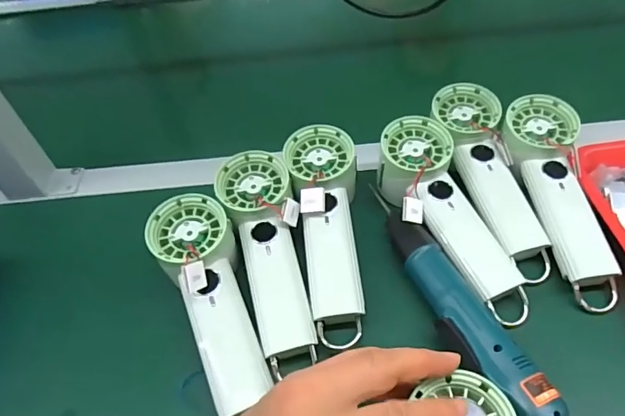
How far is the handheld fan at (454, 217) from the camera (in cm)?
40.6
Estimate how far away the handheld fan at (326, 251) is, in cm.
40.0
